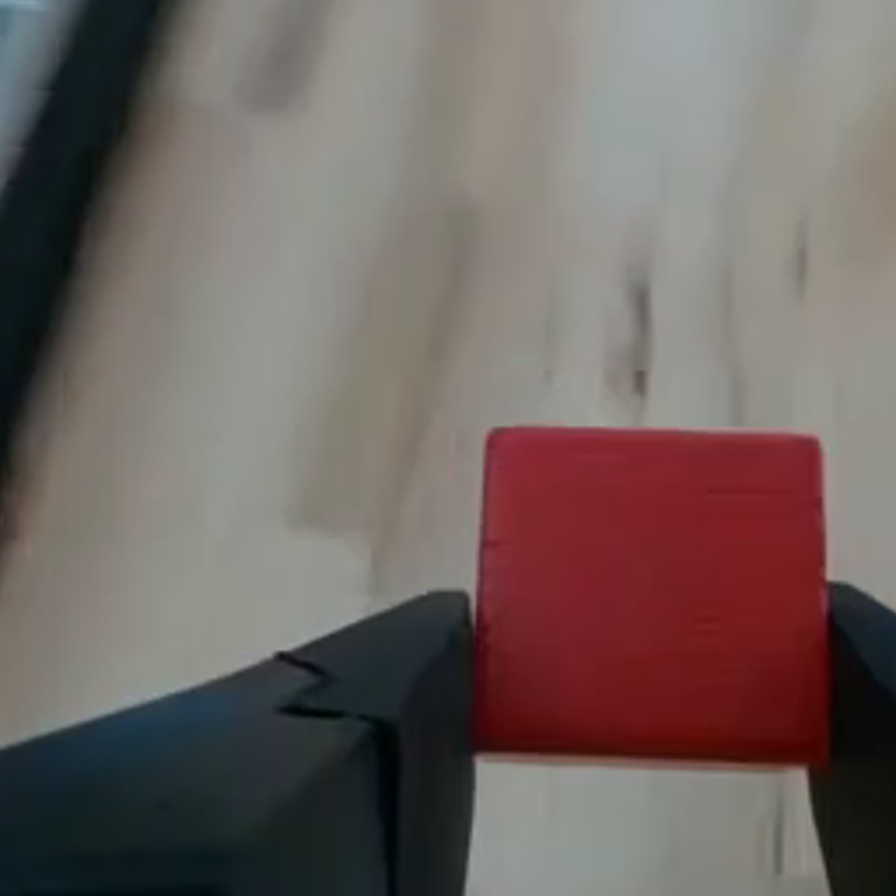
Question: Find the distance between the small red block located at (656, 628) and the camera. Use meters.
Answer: 0.099 m

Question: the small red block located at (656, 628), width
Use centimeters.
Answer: 3.0 cm

